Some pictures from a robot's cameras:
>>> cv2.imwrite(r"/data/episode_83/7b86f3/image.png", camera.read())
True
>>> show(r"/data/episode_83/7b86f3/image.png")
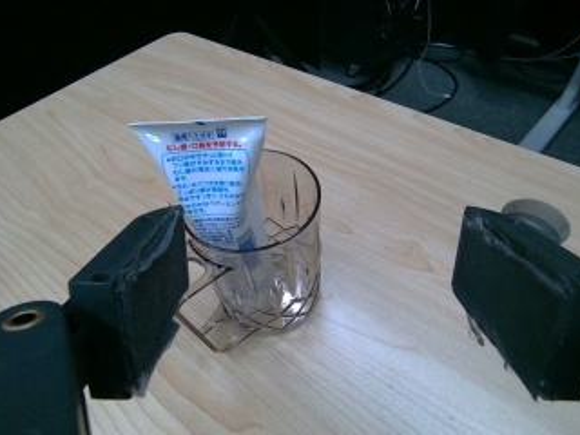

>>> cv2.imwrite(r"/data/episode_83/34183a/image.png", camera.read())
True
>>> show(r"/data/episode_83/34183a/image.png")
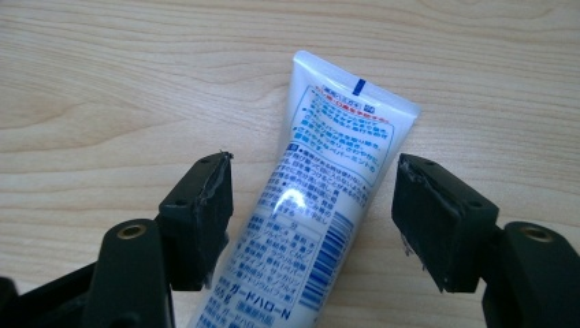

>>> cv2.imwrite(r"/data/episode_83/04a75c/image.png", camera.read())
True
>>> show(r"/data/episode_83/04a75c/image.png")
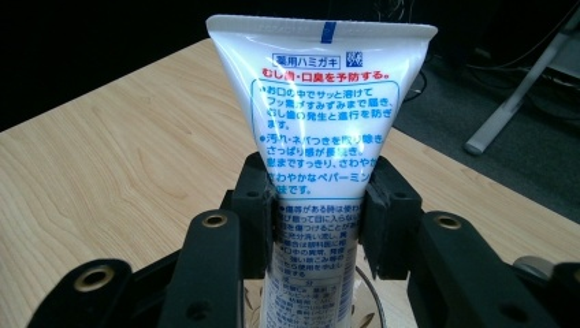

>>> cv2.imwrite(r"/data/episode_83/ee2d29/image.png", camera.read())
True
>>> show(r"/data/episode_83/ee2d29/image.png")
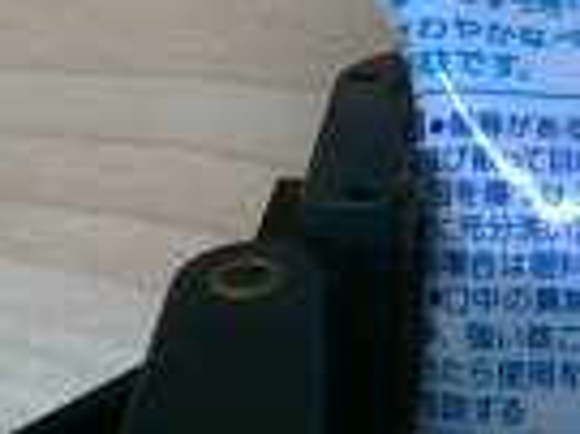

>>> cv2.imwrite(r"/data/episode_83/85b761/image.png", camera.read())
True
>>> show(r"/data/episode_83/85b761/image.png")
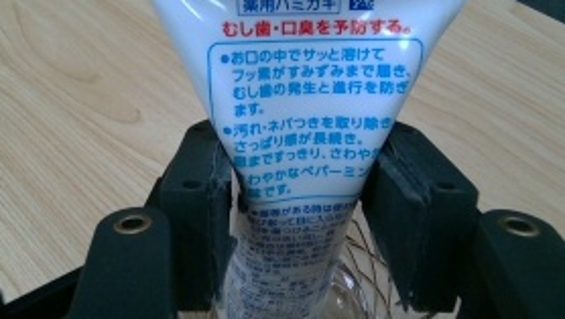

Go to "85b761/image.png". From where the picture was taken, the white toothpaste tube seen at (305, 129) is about 8.8 cm away.
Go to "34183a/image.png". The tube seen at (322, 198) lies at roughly 10.1 cm from the camera.
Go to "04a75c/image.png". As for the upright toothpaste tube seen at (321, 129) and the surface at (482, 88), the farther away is the surface at (482, 88).
